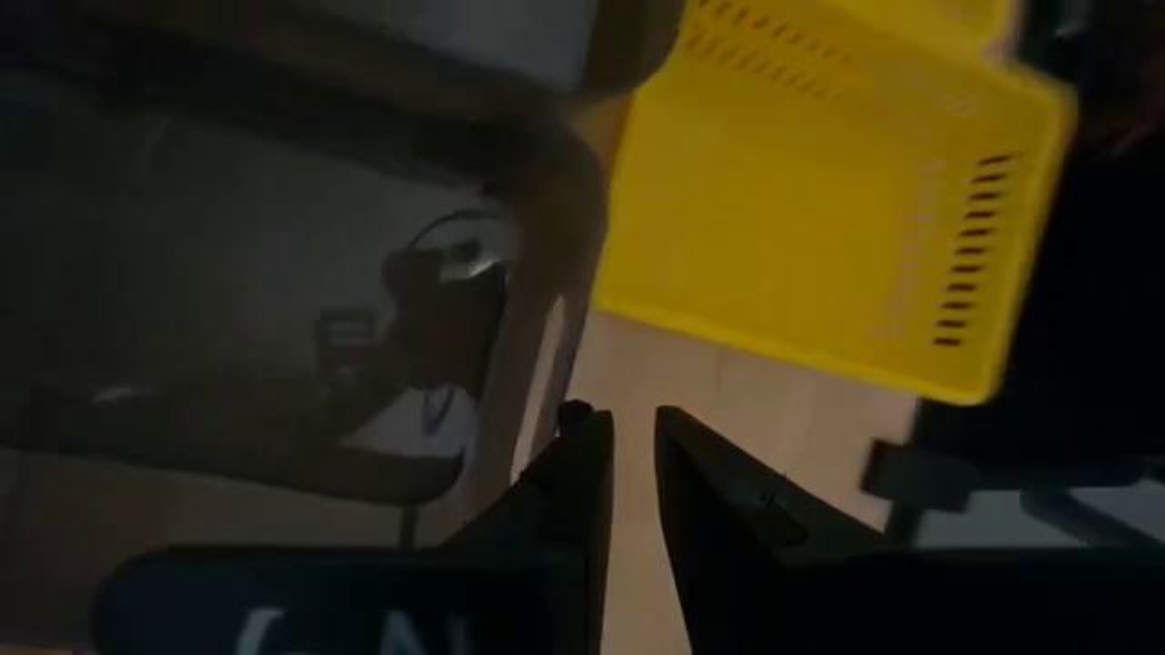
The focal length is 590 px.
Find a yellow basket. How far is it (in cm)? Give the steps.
Location: (843, 153)
Edges: (628, 128), (1034, 244)
Span in pixels = √((1034 - 628)² + (244 - 128)²) = 422 px
True span ≈ 17.4 cm
Distance from the camera = focal length × true span / span in pixels = 590 × 17.4 / 422 = 24.3 cm
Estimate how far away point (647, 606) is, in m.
0.258
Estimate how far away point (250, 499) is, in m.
0.204
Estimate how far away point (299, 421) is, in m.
0.206
